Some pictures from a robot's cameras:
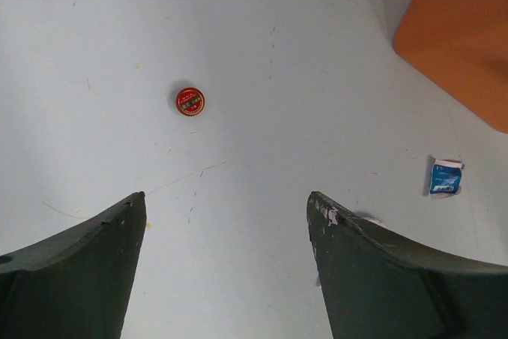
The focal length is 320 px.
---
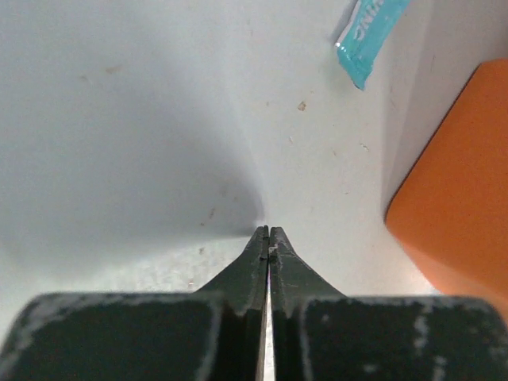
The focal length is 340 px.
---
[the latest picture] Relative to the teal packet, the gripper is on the left.
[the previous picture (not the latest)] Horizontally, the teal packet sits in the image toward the right.
